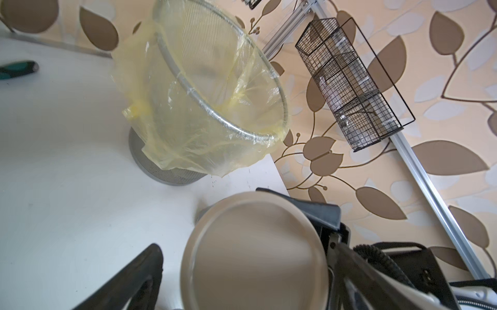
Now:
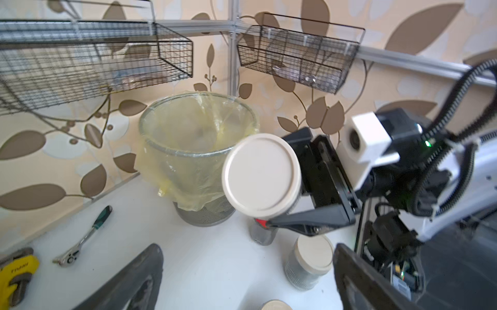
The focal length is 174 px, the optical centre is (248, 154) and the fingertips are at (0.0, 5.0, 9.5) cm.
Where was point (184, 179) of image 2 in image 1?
[174, 127]
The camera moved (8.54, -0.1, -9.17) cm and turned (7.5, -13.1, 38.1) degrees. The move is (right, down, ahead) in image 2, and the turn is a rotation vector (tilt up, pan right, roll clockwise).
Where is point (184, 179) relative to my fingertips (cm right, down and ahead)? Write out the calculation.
Same point in image 1: (174, 127)
Lens distortion: small
With the camera's turn undone = (174, 127) rotated by (-7.5, 13.1, -38.1) degrees = (221, 185)
Disparity in x = 221 - 184 = 37 px
Pixels from centre = 221 - 248 = -27 px
Depth = (focal length · move right - pixels from centre · move ahead) / disparity = (174 · 8.54 - (-27) · (-9.17)) / 37 = (1485.96 - 247.59) / 37 = 1238.37 / 37 = 33.5 cm
Right of the camera ≈ -12.2 cm
Down from the camera ≈ 4.5 cm
Offset = (right, down, depth) - fingertips = (-12.2, 4.5, 33.5) - (0.0, 5.0, 9.5) = (-12.2, -0.5, 24.0) cm
Is that point where the fingertips would close? no
